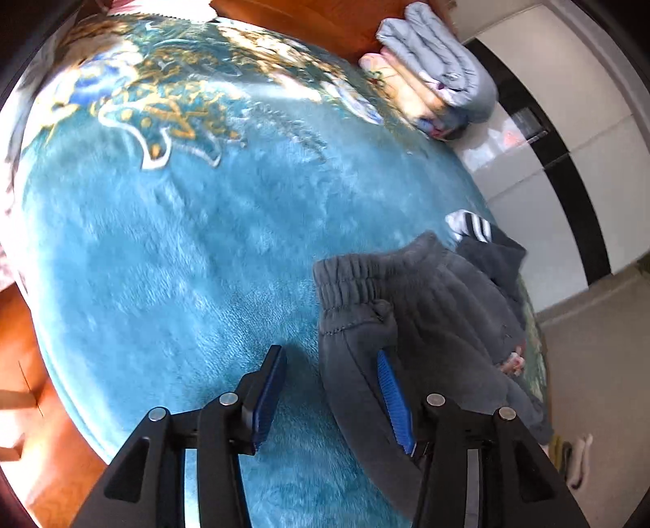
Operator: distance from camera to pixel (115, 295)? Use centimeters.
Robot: 7.7
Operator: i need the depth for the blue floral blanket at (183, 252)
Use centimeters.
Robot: 10.5
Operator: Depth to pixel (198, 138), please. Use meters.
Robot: 0.133
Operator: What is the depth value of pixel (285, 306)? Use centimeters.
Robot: 13.3
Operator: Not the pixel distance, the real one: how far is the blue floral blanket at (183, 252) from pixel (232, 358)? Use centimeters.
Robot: 5.6
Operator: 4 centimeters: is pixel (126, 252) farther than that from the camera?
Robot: Yes
